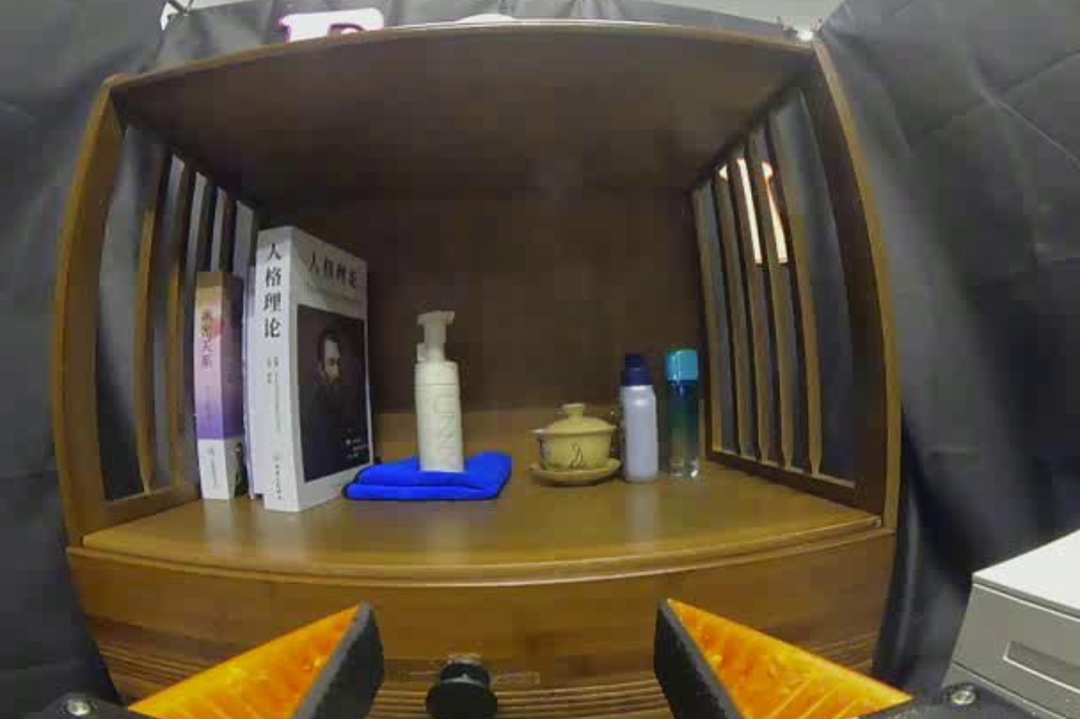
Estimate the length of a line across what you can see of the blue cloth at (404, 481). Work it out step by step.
Actual size ≈ 15.0 cm
Opposite edges: (346, 487), (509, 473)
Size in the image = √((509 - 346)² + (487 - 473)²) = 164 px
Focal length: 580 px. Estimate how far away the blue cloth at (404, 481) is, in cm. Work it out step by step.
Distance from the camera = focal length × actual size / size in the image = 580 × 15.0 / 164 = 53.0 cm
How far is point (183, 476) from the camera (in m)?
0.459
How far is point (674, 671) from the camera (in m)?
0.121
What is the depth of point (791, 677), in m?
0.095
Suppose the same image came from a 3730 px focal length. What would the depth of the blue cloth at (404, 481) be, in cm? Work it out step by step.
Distance from the camera = focal length × actual size / size in the image = 3730 × 15.0 / 164 = 341.2 cm
